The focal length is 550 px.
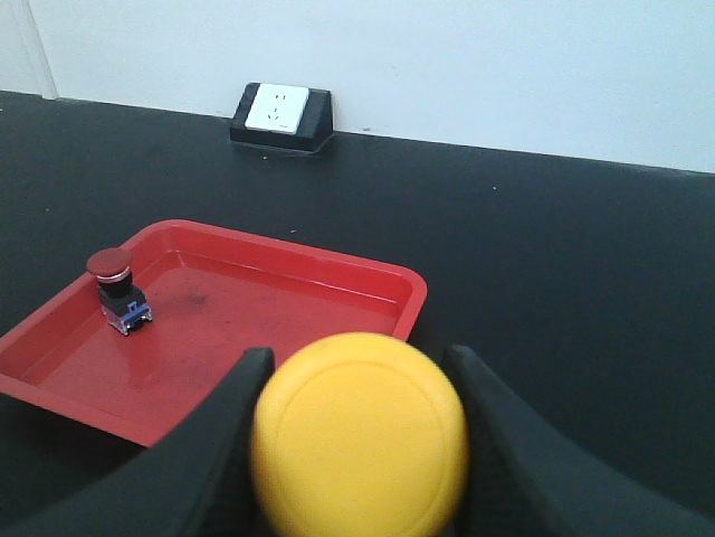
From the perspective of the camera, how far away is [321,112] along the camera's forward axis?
0.877 meters

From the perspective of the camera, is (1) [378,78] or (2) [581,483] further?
(1) [378,78]

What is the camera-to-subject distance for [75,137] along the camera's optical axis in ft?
3.044

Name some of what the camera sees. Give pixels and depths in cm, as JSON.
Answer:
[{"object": "red tray", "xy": [412, 298], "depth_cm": 52.2}, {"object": "yellow-capped switch", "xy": [359, 442], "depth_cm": 8.4}, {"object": "red-capped switch", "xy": [116, 289], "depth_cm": 50.4}]

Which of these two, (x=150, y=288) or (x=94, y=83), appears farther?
(x=94, y=83)

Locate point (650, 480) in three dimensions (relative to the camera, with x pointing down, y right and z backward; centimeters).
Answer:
(16.6, 21.2, -40.3)

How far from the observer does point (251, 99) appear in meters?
0.907

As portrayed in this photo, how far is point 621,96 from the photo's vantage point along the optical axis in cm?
76.8

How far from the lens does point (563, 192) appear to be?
2.451 ft

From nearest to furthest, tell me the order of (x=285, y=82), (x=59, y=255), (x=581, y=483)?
1. (x=581, y=483)
2. (x=59, y=255)
3. (x=285, y=82)

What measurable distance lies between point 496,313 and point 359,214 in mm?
237

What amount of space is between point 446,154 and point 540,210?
0.195 meters

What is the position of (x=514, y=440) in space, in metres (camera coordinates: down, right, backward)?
(0.028, 0.023, -0.081)

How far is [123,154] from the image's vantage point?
2.858 ft

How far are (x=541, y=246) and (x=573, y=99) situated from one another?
0.271 metres

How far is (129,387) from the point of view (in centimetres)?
47.4

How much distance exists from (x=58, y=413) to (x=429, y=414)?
0.422 metres

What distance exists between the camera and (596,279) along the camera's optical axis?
0.594 meters
